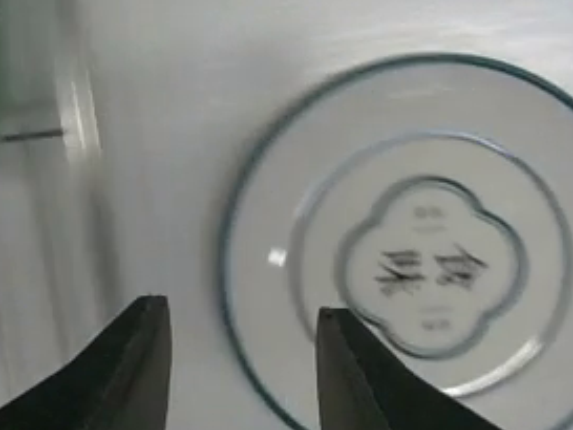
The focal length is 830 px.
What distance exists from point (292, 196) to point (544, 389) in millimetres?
157

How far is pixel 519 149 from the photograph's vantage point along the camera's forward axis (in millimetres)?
395

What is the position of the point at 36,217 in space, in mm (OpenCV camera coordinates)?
(-122, 1, 399)

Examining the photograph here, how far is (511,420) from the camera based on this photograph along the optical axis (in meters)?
0.414

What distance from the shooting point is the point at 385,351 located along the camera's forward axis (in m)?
0.116

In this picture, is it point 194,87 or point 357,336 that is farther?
point 194,87

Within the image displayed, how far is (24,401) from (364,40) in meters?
0.319

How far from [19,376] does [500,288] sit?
0.792 ft

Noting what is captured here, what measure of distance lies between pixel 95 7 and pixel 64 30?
1.9 cm

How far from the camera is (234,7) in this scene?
387 mm

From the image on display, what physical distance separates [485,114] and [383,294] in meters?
0.099

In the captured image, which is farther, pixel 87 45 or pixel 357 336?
pixel 87 45

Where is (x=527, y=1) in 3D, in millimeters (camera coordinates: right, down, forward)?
(113, -100, 388)

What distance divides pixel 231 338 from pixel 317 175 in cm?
9.1

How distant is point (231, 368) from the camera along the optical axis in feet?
1.348

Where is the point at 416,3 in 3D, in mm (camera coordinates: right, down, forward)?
(61, -99, 388)

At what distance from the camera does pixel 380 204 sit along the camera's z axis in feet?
1.307

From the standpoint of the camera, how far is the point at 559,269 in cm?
40.4

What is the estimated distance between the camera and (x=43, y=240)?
0.400 meters

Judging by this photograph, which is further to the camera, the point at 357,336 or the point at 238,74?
the point at 238,74

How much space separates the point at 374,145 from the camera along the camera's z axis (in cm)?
39.5
